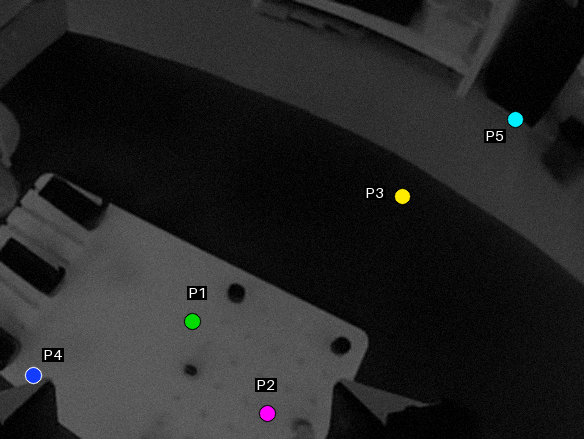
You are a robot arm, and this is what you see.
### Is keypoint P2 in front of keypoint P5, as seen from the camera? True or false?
true

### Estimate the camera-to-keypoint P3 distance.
33.6 centimetres

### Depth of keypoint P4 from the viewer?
19.9 centimetres

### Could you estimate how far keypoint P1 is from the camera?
24.2 centimetres

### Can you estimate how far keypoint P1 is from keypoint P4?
12.2 centimetres

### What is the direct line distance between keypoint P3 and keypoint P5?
186.9 centimetres

